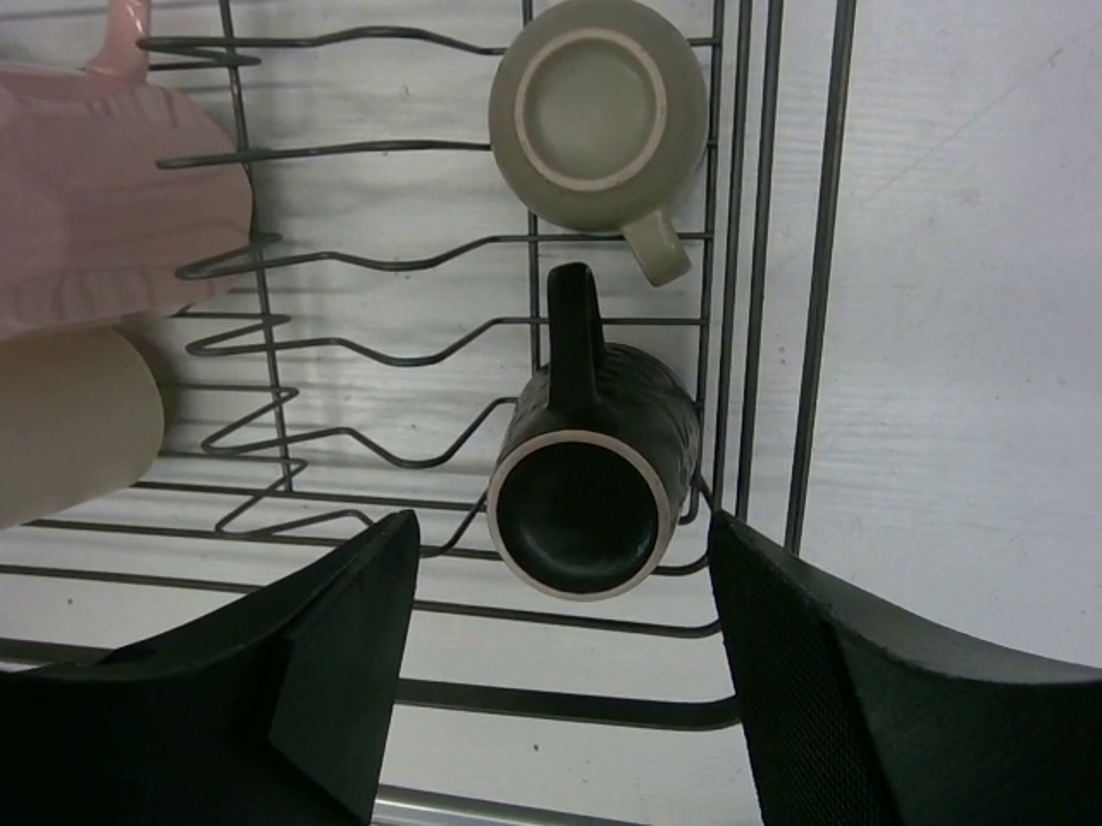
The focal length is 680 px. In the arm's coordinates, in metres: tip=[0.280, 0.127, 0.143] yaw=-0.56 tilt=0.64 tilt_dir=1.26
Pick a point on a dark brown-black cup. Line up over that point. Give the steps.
Dark brown-black cup: pixel (591, 480)
Going straight down, the gripper lands at: (579, 464)
Offset right in the image ≈ 0.003 m
Offset up in the image ≈ -0.005 m
Image right, in the arm's axes = (cos(yaw), sin(yaw)) = (cos(-0.56), sin(-0.56)) = (0.847, -0.531)
Image up, in the arm's axes = (-sin(yaw), cos(yaw)) = (0.531, 0.847)
Move = offset right × image right + offset up × image up = 0.003 × (0.847, -0.531) + (-0.005) × (0.531, 0.847) = (0.000, -0.006) m
Target = tip + move = (0.280, 0.127) + (0.000, -0.006) = (0.280, 0.121) m
Length of the move = √(0.000² + (-0.006)²) = 0.006 m
Already lined up (within 0.02 m)? 0.006 < 0.02, so yes
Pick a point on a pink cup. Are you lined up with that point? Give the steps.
Pink cup: pixel (100, 224)
Going straight down, the gripper lands at: (579, 464)
Offset right in the image ≈ -0.140 m
Offset up in the image ≈ 0.062 m
Image right, in the arm's axes = (cos(yaw), sin(yaw)) = (cos(-0.56), sin(-0.56)) = (0.847, -0.531)
Image up, in the arm's axes = (-sin(yaw), cos(yaw)) = (0.531, 0.847)
Move = offset right × image right + offset up × image up = -0.140 × (0.847, -0.531) + 0.062 × (0.531, 0.847) = (-0.086, 0.127) m
Target = tip + move = (0.280, 0.127) + (-0.086, 0.127) = (0.194, 0.254) m
Length of the move = √((-0.086)² + 0.127²) = 0.153 m
Lined up (within 0.02 m)? 0.153 ≥ 0.02, so no
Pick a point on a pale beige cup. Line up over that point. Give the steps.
Pale beige cup: pixel (598, 95)
Going straight down, the gripper lands at: (579, 464)
Offset right in the image ≈ 0.000 m
Offset up in the image ≈ 0.093 m
Image right, in the arm's axes = (cos(yaw), sin(yaw)) = (cos(-0.56), sin(-0.56)) = (0.847, -0.531)
Image up, in the arm's axes = (-sin(yaw), cos(yaw)) = (0.531, 0.847)
Move = offset right × image right + offset up × image up = 0.000 × (0.847, -0.531) + 0.093 × (0.531, 0.847) = (0.049, 0.079) m
Target = tip + move = (0.280, 0.127) + (0.049, 0.079) = (0.329, 0.206) m
Length of the move = √(0.049² + 0.079²) = 0.093 m
Already lined up (within 0.02 m)? 0.093 ≥ 0.02, so no
